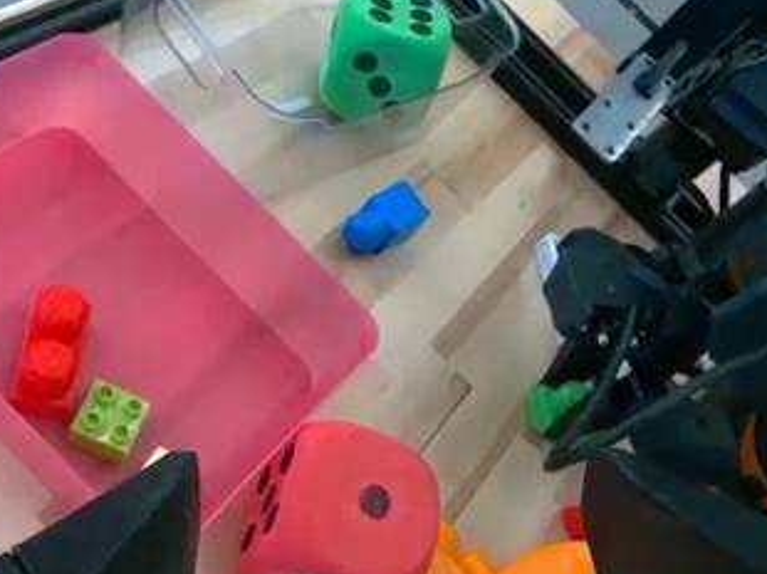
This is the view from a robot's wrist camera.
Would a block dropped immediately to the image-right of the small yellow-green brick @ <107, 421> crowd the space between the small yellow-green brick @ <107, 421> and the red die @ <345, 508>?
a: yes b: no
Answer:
a: yes
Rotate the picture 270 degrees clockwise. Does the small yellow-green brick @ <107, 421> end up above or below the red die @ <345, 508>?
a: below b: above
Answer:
a: below
